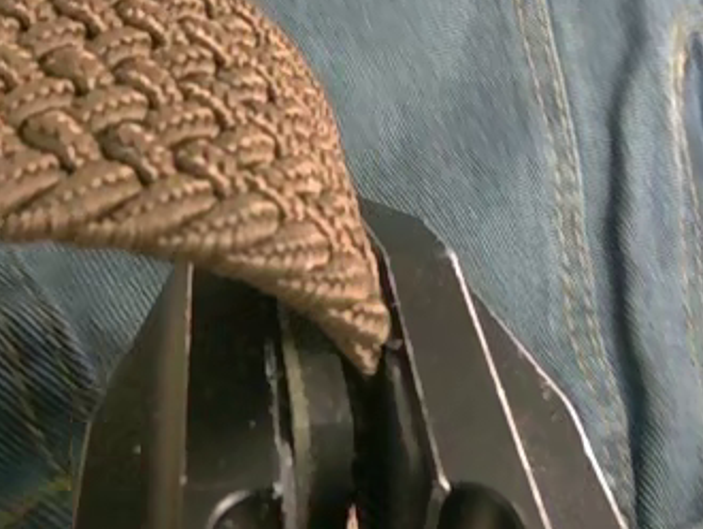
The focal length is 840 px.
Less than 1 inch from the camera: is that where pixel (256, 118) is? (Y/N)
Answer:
N
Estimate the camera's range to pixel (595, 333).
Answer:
It's about 7.8 inches away.
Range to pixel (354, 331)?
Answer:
The camera is 2.6 inches from pixel (354, 331).
